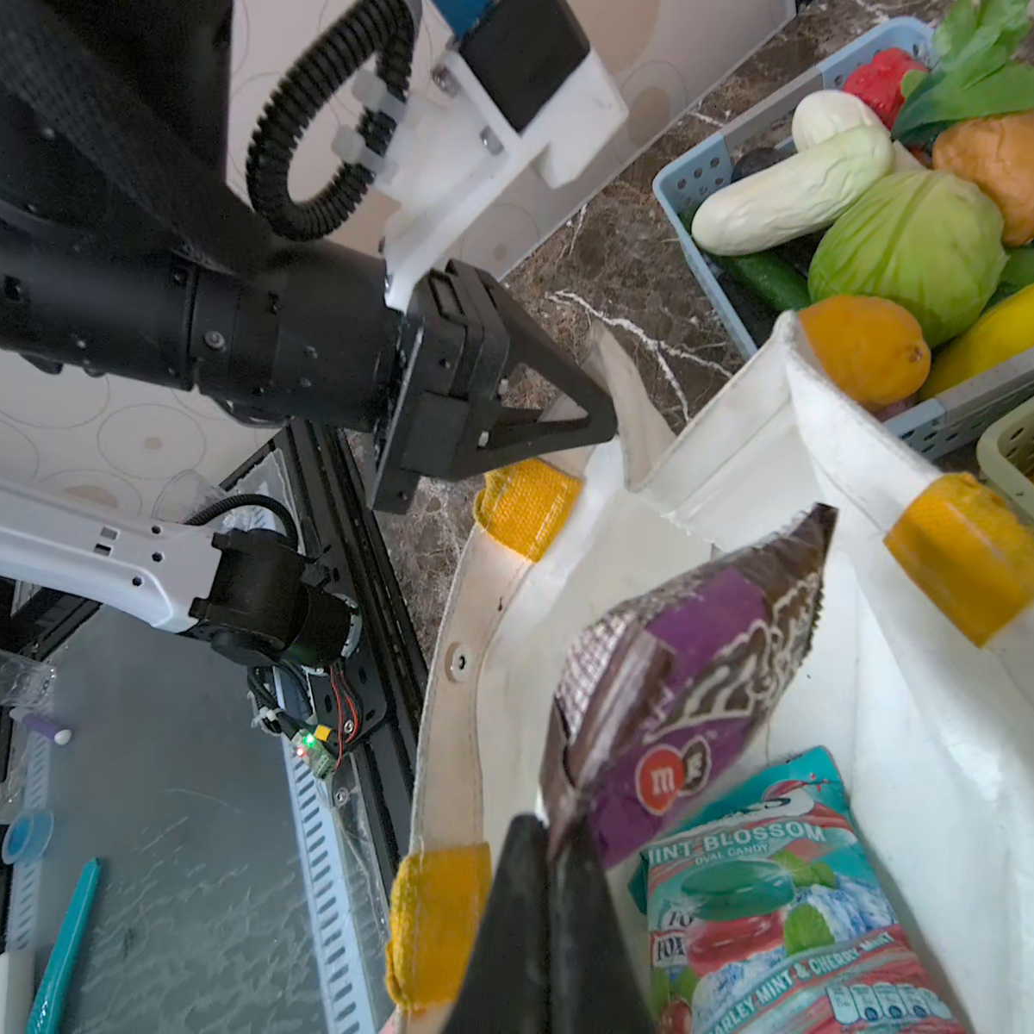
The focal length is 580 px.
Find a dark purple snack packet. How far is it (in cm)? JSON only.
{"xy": [714, 683], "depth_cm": 8.7}
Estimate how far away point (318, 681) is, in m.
0.52
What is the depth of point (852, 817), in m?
0.30
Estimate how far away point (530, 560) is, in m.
0.25
